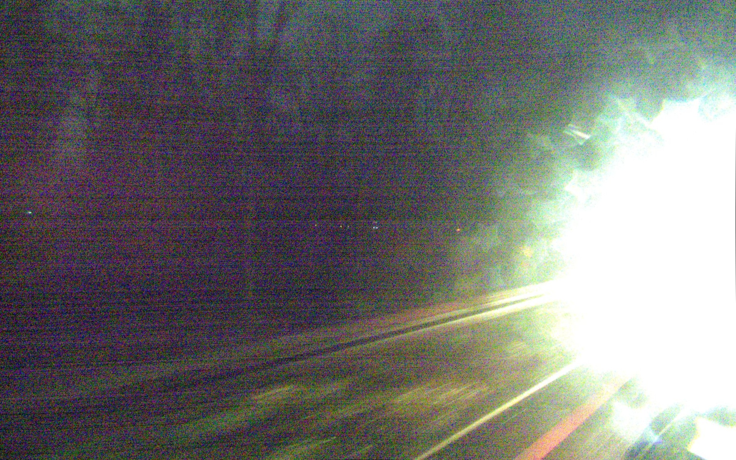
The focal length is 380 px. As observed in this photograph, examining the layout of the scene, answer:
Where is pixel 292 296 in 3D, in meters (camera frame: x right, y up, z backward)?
(-3.65, -3.50, -19.59)

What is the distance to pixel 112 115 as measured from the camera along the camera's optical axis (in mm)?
4626

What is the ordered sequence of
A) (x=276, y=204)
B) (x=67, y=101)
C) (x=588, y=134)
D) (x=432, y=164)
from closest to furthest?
(x=67, y=101) → (x=588, y=134) → (x=432, y=164) → (x=276, y=204)

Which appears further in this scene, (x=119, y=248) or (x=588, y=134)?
(x=588, y=134)

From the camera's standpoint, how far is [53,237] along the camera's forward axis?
486 centimetres

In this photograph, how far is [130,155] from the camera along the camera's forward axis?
4964 mm

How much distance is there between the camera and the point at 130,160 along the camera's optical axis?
515 cm

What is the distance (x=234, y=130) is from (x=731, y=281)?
13.8 m

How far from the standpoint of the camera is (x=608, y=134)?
23.7 metres

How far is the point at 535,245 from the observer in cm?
1494

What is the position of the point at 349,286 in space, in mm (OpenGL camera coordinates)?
(-277, -1217, -7966)

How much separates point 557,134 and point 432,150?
30.4ft

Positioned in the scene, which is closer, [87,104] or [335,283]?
[87,104]

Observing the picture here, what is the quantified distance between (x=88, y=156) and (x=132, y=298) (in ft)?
10.9

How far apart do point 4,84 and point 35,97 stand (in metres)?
0.46

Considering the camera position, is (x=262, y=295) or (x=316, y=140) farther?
(x=262, y=295)

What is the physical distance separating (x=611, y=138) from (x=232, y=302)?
26771 mm

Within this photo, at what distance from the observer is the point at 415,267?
400 inches

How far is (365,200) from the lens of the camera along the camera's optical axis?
30.9 feet

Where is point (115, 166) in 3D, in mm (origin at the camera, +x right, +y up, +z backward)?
(-3555, 820, -5477)

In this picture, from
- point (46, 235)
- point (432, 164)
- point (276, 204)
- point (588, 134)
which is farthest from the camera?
point (276, 204)

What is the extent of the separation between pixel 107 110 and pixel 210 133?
1624mm

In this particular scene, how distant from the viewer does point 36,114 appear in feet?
14.6
